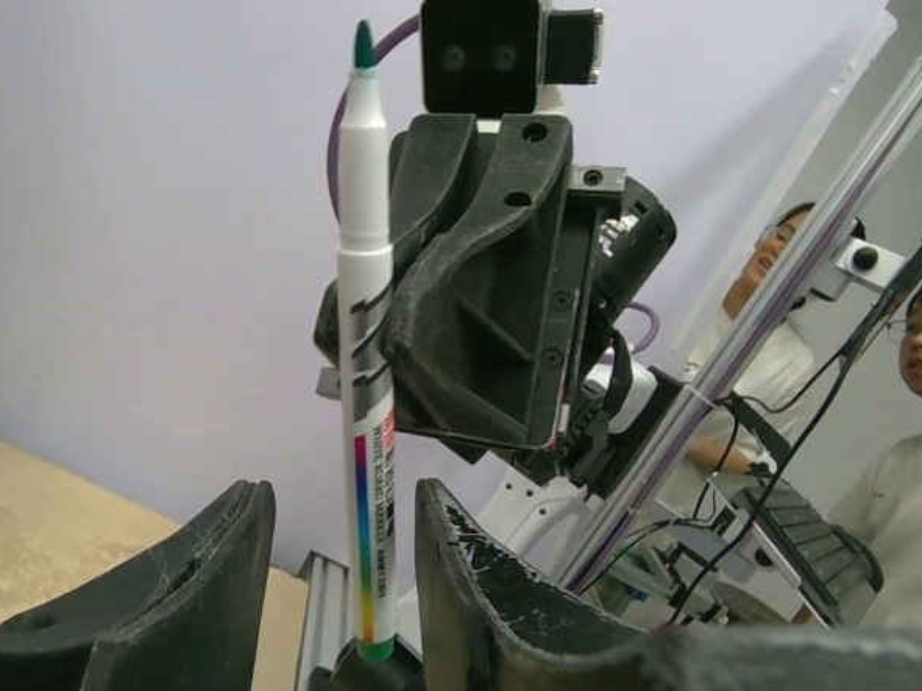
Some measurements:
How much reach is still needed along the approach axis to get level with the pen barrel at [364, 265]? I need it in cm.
Around 1.4 cm.
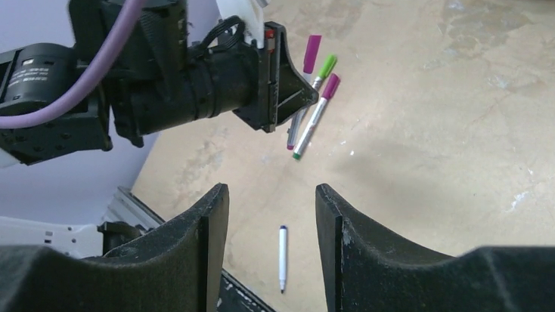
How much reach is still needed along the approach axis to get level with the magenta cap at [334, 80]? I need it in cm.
Around 31.3 cm.
